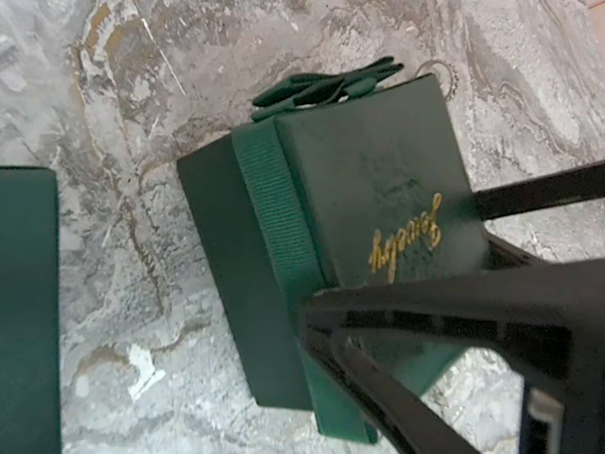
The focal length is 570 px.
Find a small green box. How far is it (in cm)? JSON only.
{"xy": [328, 196], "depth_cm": 15.3}
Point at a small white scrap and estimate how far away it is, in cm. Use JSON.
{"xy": [141, 359], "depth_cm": 16.5}
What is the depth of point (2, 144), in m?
0.151
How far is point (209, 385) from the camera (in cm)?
17.8
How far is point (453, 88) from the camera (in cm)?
31.9
